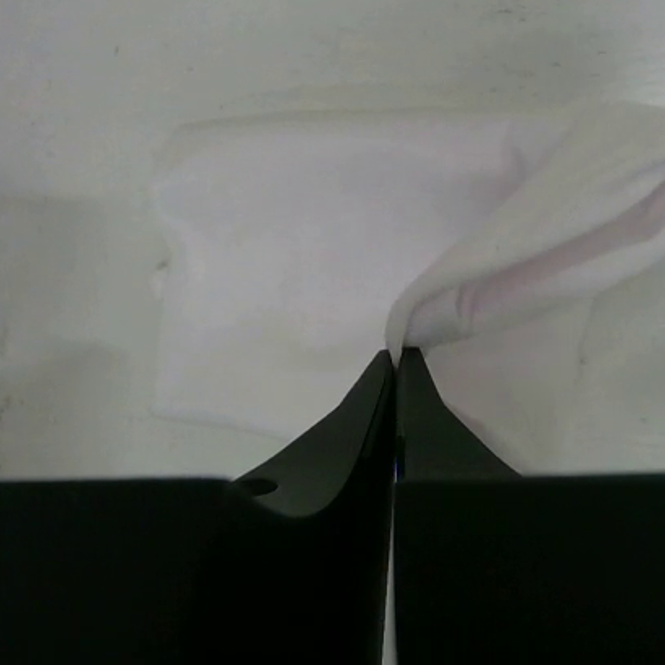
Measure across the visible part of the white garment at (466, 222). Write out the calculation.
Physical span ≈ 13.2 cm
Endpoints: (466, 113), (468, 417)
Apparent span = √((468 − 466)² + (417 − 113)²) = 304 px
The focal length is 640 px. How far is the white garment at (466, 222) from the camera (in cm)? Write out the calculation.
Distance = focal length × physical span / apparent span = 640 × 13.2 / 304 = 27.8 cm
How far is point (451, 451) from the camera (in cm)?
8.7
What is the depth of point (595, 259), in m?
0.19
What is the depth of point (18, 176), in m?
0.39
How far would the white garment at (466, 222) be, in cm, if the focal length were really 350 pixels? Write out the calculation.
Distance = focal length × physical span / apparent span = 350 × 13.2 / 304 = 15.2 cm
